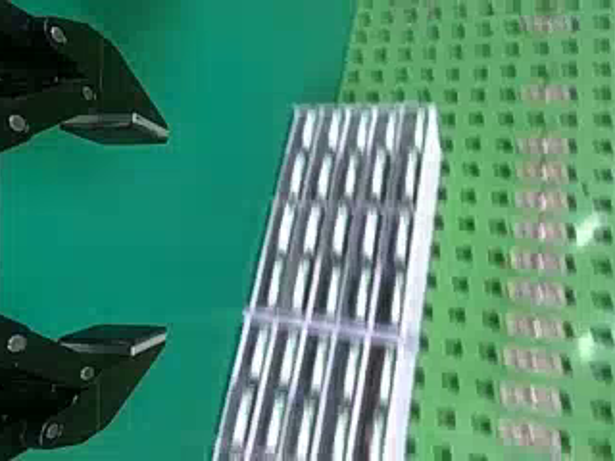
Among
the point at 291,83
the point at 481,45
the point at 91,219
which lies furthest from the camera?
the point at 481,45

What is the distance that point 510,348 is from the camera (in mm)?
579

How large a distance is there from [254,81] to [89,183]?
285 millimetres

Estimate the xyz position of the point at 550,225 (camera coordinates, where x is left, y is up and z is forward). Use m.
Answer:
(-0.378, 0.008, 0.611)

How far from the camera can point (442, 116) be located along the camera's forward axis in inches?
29.01

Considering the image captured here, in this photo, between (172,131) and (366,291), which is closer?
(172,131)

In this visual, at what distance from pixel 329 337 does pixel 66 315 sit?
11.51 inches

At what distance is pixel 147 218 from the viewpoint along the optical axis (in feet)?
1.305

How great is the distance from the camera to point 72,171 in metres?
0.324

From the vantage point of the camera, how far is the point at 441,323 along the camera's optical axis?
2.050ft

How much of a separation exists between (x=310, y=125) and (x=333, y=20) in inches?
11.06

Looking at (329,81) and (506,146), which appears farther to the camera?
(329,81)

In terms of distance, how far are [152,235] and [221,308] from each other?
0.157m

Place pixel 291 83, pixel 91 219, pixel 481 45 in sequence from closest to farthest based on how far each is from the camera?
pixel 91 219 < pixel 291 83 < pixel 481 45

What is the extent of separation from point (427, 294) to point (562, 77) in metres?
0.447

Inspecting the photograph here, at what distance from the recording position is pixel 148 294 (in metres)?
0.410

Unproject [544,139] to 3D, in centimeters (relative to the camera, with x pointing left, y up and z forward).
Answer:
(-39.6, 15.3, 65.7)

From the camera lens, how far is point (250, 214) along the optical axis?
570mm

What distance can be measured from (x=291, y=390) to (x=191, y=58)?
395 millimetres

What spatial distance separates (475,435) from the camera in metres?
0.561

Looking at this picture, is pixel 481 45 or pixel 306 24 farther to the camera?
pixel 481 45

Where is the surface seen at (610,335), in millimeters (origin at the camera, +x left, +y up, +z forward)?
(-422, -146, 538)

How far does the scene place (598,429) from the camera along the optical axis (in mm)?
510
